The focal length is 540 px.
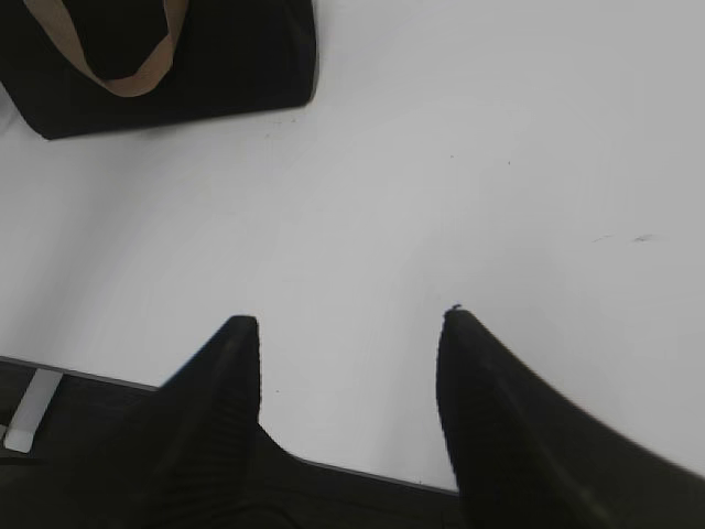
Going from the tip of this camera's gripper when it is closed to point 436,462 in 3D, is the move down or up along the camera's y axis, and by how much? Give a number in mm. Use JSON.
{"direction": "down", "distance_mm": 99}

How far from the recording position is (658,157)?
0.39 m

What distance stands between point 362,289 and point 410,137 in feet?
0.45

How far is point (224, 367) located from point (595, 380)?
287 mm

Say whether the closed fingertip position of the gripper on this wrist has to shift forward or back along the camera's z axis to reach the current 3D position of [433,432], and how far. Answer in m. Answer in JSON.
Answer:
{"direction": "forward", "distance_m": 0.198}

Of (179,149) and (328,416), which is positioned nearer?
(328,416)

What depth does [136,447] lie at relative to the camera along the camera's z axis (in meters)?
0.07

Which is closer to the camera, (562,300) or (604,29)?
(562,300)

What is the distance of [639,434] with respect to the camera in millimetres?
303

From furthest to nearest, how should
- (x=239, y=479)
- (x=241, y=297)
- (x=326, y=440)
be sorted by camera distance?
(x=241, y=297) > (x=326, y=440) > (x=239, y=479)

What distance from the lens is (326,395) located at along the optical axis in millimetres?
340

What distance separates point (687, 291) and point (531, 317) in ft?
0.32

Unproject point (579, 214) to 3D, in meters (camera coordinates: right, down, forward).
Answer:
(0.155, -0.021, 0.375)

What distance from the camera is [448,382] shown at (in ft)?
0.36

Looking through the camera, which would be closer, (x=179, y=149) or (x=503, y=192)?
(x=503, y=192)

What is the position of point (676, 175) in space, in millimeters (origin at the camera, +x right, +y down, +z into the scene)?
(223, -48, 378)

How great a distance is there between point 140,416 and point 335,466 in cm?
26.4

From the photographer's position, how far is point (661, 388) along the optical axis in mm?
313

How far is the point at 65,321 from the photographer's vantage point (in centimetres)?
39.5

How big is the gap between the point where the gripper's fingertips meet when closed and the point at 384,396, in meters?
0.23

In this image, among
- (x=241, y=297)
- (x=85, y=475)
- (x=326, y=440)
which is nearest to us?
(x=85, y=475)

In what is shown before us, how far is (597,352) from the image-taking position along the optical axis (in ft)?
1.08

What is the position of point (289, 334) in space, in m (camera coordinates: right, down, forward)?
(-0.044, 0.060, 0.364)

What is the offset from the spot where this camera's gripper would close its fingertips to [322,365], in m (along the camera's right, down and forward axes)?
(-0.020, 0.053, 0.229)

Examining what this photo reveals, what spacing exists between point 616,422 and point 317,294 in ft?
0.65

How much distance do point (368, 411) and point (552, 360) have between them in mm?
116

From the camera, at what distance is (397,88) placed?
458mm
